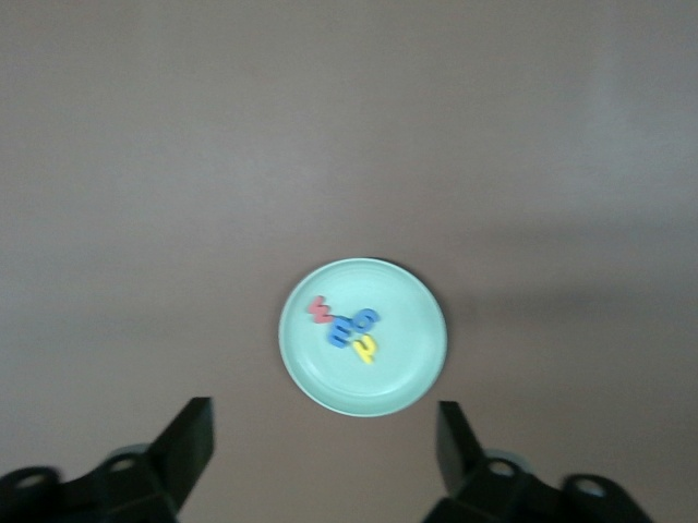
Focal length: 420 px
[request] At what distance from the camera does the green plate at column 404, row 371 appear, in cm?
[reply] around 53.1 cm
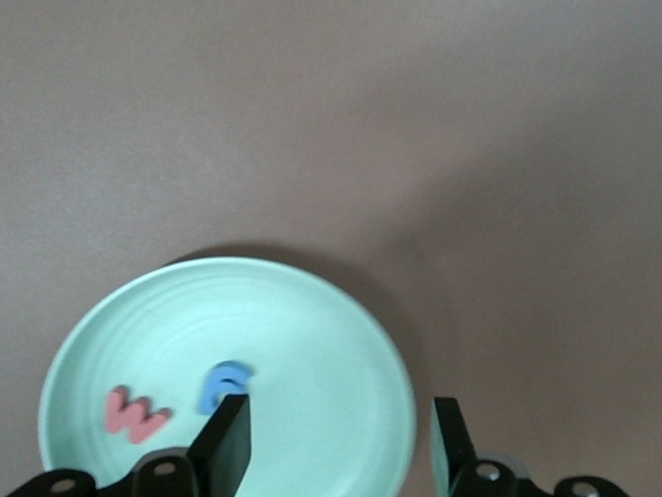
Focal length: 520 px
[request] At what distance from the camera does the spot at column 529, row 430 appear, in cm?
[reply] around 32.5 cm
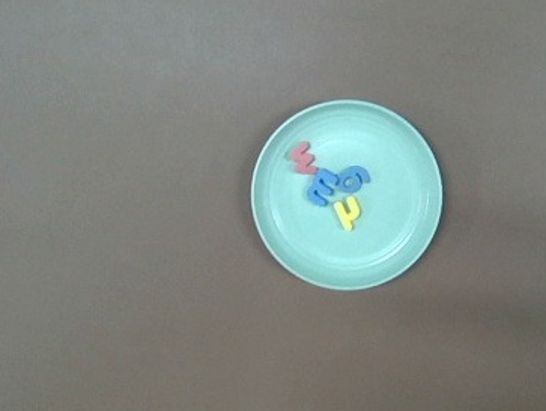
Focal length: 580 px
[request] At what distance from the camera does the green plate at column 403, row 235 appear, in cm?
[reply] around 62.2 cm
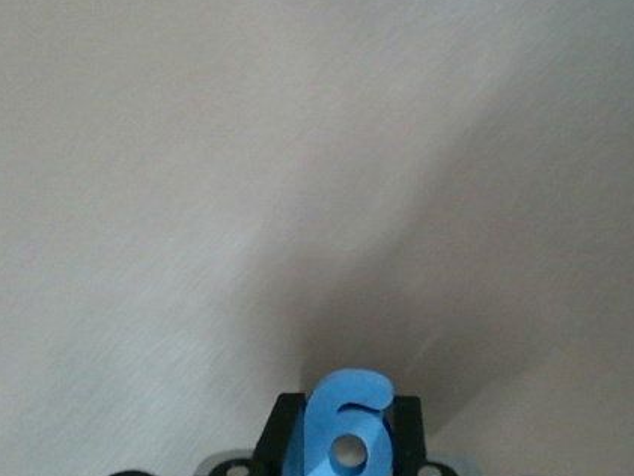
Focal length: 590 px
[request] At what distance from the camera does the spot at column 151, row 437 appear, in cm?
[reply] around 17.6 cm
